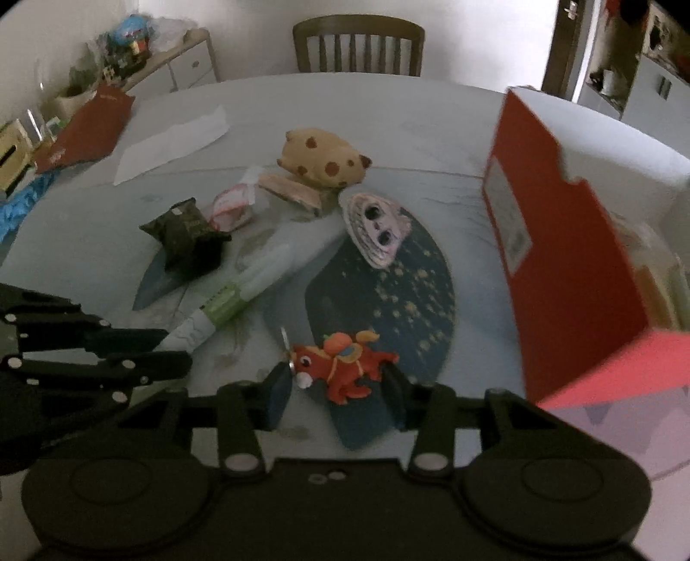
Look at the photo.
Would you say the surface at (298,167) lies more than 60 centimeters from where the camera is?

nope

Can you estimate how far the surface at (151,49) is from the surface at (525,135), in cm? Round it.

127

How far is the surface at (430,63) from me, looking through this camera, in cm? Round it.

93

Can you tell me whether the surface at (313,39) or the surface at (525,135) is closer to the camera?

surface at (525,135)

